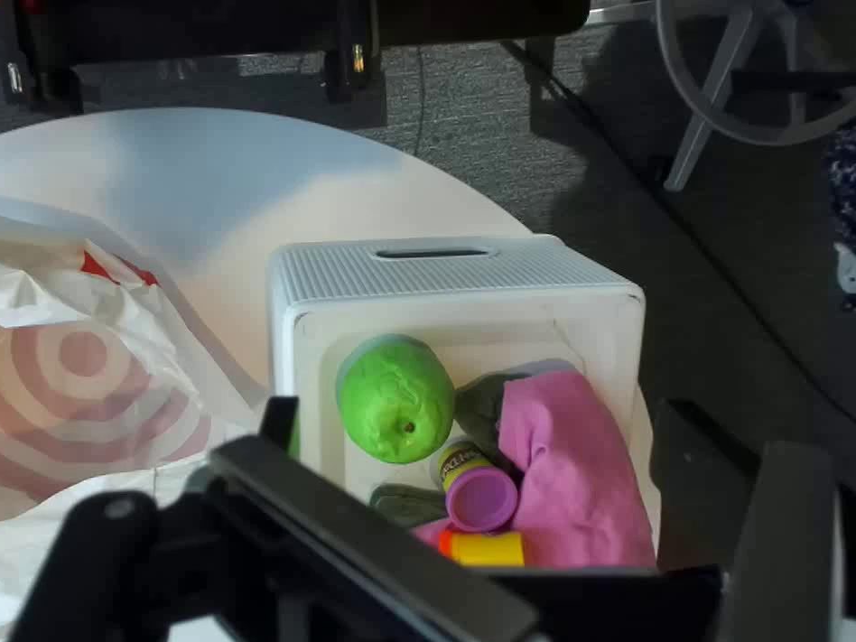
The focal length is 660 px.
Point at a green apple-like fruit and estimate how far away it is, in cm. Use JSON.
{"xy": [396, 398], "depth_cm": 41.7}
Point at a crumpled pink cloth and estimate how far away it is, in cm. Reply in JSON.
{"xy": [577, 479], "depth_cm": 44.3}
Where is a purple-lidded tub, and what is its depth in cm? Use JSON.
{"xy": [480, 499], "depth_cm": 46.2}
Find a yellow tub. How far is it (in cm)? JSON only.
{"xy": [491, 550], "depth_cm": 45.5}
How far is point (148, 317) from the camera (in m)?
0.49
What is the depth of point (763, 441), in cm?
159.7
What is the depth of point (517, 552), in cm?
45.3
